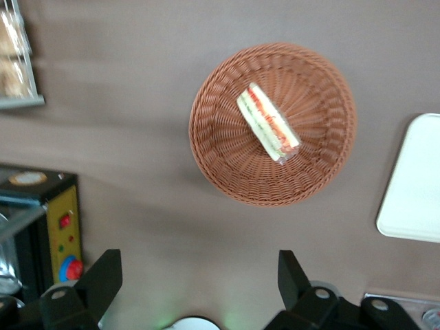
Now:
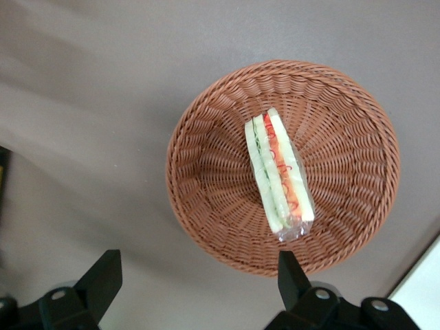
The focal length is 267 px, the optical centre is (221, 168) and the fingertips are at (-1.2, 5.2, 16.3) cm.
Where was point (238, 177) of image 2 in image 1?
[244, 139]
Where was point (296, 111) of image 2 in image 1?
[269, 79]
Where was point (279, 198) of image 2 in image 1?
[272, 138]
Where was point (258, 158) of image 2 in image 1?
[252, 118]
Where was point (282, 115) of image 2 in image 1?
[260, 85]
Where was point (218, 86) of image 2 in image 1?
[210, 79]
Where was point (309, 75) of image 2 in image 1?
[269, 51]
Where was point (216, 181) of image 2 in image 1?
[229, 148]
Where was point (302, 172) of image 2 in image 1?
[283, 117]
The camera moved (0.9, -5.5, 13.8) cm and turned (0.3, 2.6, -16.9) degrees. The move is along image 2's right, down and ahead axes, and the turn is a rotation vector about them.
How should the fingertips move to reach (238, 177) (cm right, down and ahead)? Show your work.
In image 1: (244, 139)
Lens distortion: small
With the camera's turn undone = (244, 139) rotated by (-0.3, -2.6, 16.9) degrees = (239, 147)
Disparity in y = 147 − 177 = -30 px
Pixels from centre = 147 − 168 = -21 px
Depth = (focal length × move down − pixels from centre × move ahead) ÷ disparity = (267 × (-5.5) − (-21) × 13.8) ÷ (-30) = (-1468.5 − (-289.8)) ÷ (-30) = -1178.7 ÷ (-30) = 39.3 cm
Right of the camera = (x − centre x) × depth ÷ focal length = (238 − 221) × 39.3 ÷ 267 = 2.5 cm
Down from the camera = (y − centre y) × depth ÷ focal length = (177 − 168) × 39.3 ÷ 267 = 1.3 cm
Offset = (right, down, depth) − fingertips = (2.5, 1.3, 39.3) − (-1.2, 5.2, 16.3) = (3.7, -3.9, 23.0) cm
Between the fingers? no
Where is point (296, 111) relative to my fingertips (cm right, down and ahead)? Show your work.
In image 1: (269, 79)
Lens distortion: small
With the camera's turn undone = (269, 79) rotated by (-0.3, -2.6, 16.9) degrees = (280, 97)
Disparity in x = 280 − 296 = -16 px
Pixels from centre = 280 − 221 = 59 px
Depth = (focal length × move right − pixels from centre × move ahead) ÷ disparity = (267 × 0.9 − 59 × 13.8) ÷ (-16) = (240.3 − 814.2) ÷ (-16) = -573.9 ÷ (-16) = 35.9 cm
Right of the camera = (x − centre x) × depth ÷ focal length = (296 − 221) × 35.9 ÷ 267 = 10.1 cm
Down from the camera = (y − centre y) × depth ÷ focal length = (111 − 168) × 35.9 ÷ 267 = -7.7 cm
Offset = (right, down, depth) − fingertips = (10.1, -7.7, 35.9) − (-1.2, 5.2, 16.3) = (11.3, -12.9, 19.6) cm
Between the fingers? no
